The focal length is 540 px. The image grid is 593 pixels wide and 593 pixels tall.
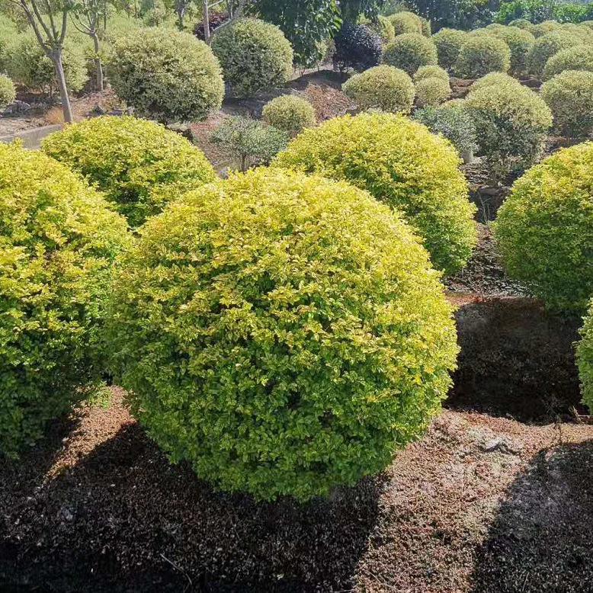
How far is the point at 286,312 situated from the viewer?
438 centimetres

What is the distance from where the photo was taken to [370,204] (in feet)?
17.9

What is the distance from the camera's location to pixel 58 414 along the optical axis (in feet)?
18.1

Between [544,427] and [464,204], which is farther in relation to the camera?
[464,204]

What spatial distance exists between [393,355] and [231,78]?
1971 cm

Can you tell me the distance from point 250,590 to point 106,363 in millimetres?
2518

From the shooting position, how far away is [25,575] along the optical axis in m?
5.10

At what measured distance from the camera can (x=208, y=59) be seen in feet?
52.3

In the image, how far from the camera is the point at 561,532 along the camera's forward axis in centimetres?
505

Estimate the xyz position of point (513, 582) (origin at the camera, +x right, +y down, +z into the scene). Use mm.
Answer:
(1901, 2509, 4723)

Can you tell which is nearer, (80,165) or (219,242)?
(219,242)

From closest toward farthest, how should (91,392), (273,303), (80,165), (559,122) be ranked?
1. (273,303)
2. (91,392)
3. (80,165)
4. (559,122)

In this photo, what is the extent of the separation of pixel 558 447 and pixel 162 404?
437cm

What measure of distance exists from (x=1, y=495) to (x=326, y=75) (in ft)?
96.1

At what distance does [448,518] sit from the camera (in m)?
5.22

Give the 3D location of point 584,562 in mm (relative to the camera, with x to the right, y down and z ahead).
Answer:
(2575, 2384, 4820)

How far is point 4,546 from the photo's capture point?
511 centimetres

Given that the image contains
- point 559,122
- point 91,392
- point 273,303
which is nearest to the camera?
point 273,303

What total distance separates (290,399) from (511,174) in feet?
43.7

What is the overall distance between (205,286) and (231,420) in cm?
115

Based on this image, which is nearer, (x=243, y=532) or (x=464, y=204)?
(x=243, y=532)

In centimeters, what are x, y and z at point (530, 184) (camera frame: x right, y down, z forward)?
(378, -180, 870)

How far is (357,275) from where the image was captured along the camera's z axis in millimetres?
4664
